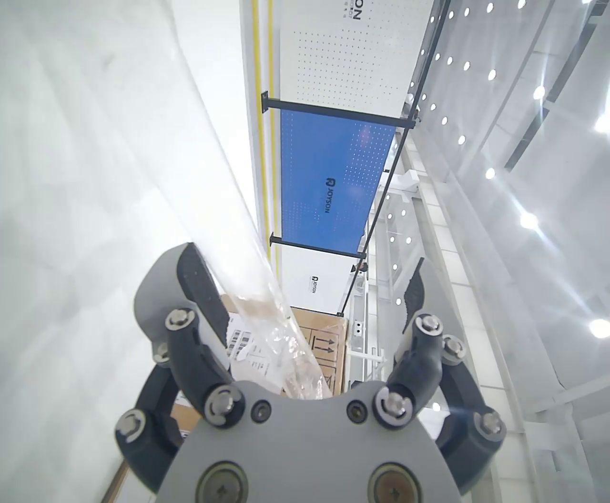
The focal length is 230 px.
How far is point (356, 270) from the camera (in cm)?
287.0
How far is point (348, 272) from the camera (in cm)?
292.9
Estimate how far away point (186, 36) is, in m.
0.851
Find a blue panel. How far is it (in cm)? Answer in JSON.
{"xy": [308, 157], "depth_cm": 200.4}
